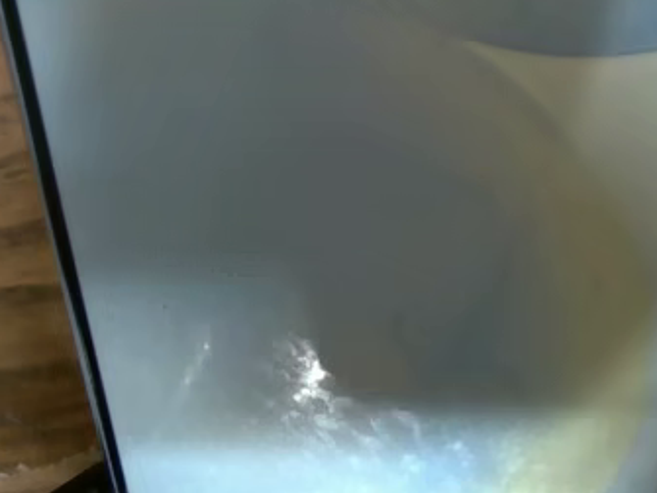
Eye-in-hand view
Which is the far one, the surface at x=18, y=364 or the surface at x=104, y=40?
surface at x=18, y=364
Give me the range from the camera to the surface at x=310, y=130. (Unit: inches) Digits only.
2.6
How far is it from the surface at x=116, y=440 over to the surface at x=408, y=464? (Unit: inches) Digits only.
1.5
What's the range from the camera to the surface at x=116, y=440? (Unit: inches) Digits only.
3.3
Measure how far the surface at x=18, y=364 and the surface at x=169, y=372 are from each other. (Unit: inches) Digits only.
1.0
